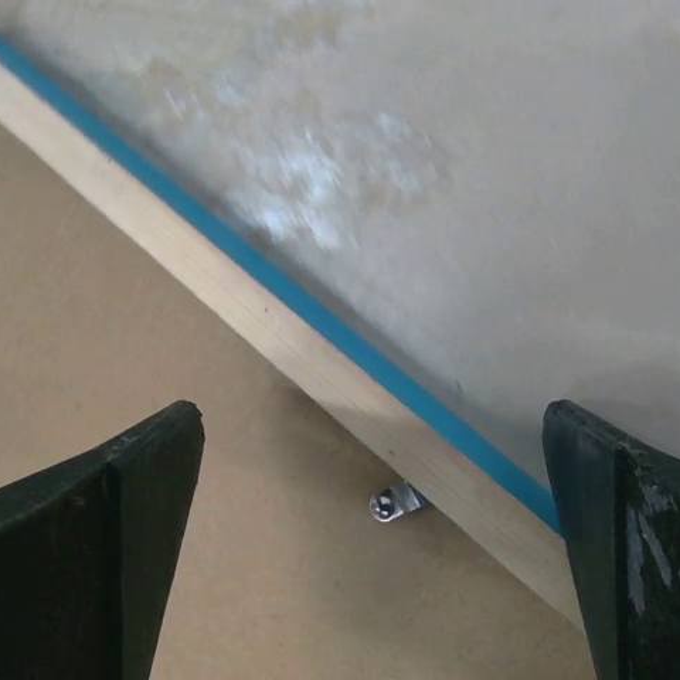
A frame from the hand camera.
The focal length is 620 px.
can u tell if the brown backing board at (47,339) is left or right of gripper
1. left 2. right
1
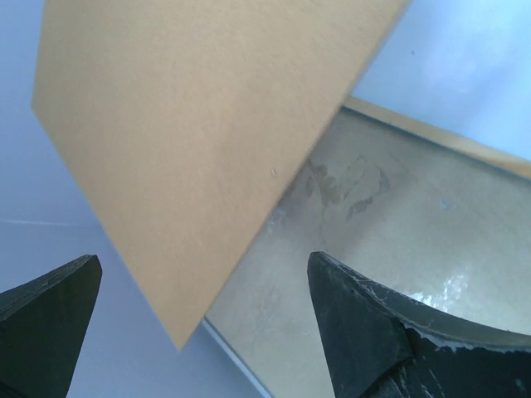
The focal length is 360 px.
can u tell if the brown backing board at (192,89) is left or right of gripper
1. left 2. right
1
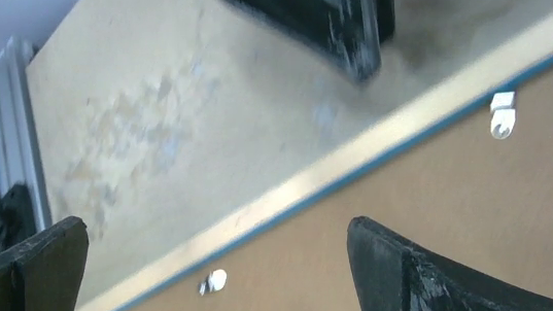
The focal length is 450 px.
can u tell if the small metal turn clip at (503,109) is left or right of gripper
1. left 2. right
2
